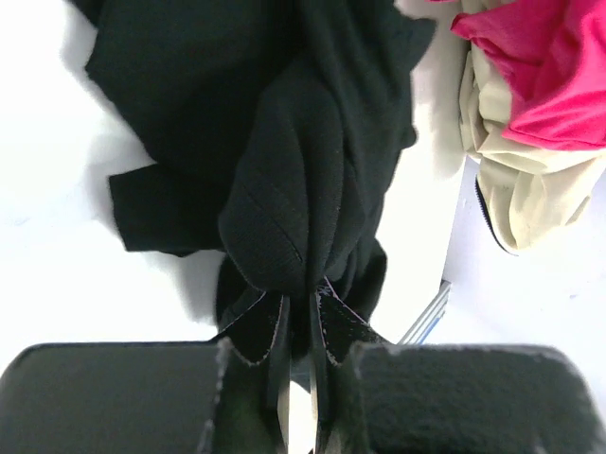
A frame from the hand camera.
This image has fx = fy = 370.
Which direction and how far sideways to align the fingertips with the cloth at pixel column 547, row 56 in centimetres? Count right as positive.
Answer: +14.6
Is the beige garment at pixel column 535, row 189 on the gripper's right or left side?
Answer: right
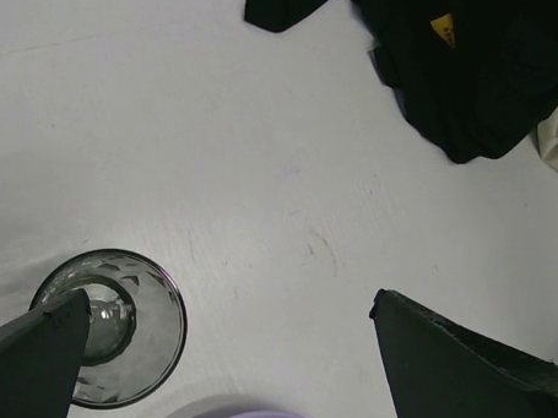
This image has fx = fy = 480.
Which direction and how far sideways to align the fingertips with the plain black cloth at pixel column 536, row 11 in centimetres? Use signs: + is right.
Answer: +22.8
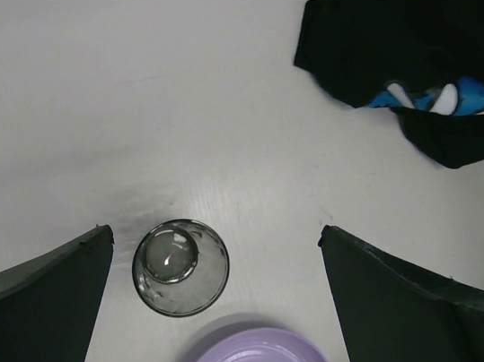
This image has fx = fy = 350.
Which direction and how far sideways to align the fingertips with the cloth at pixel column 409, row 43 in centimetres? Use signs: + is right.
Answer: +19.2
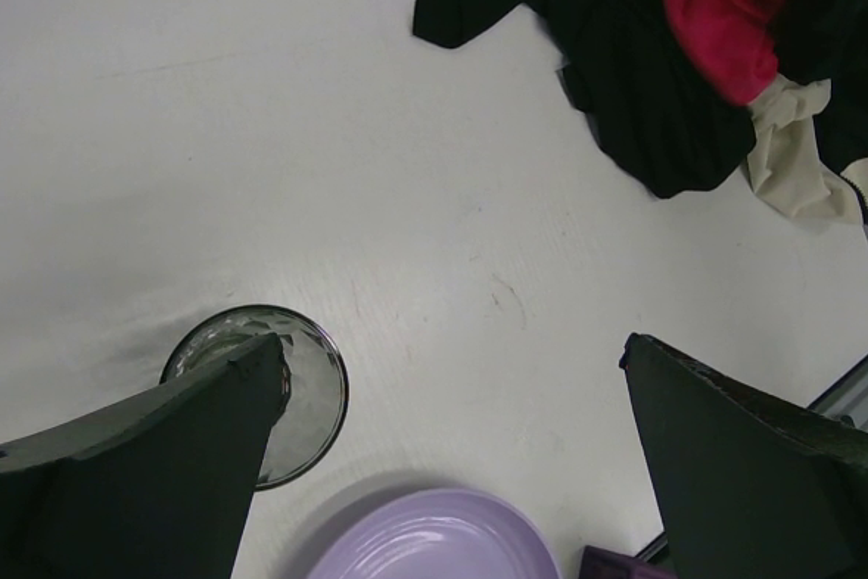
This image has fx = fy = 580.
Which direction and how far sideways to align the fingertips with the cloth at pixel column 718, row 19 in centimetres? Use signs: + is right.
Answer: +20.5
